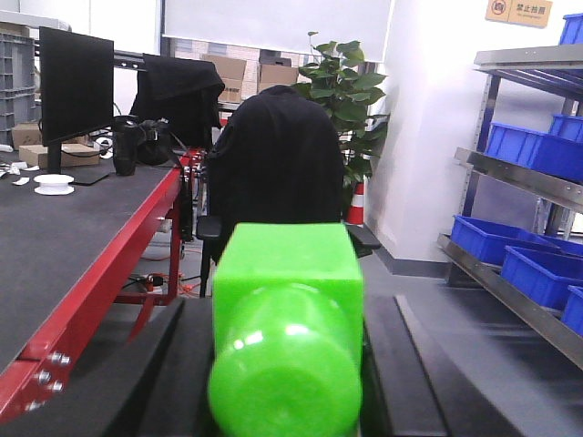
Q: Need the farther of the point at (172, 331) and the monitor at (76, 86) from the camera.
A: monitor at (76, 86)
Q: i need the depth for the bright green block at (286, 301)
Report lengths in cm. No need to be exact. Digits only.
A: 8
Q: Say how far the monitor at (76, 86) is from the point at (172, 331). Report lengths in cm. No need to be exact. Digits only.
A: 144
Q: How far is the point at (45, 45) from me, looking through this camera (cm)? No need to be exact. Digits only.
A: 116
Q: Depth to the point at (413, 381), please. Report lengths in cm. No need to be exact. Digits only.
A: 8
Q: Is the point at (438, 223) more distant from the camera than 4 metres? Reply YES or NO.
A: NO
